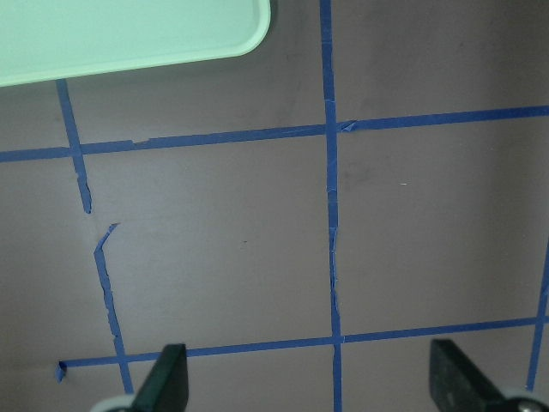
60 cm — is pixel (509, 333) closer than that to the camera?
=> Yes.
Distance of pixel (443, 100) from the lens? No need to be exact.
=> I'd say 38 cm.
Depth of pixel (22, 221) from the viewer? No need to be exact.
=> Approximately 40 cm.
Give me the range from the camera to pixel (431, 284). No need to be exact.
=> I'd say 44 cm.
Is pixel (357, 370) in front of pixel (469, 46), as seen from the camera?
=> No.
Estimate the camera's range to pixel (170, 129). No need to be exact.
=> Maybe 38 cm.
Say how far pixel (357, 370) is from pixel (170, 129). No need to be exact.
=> My estimate is 35 cm.
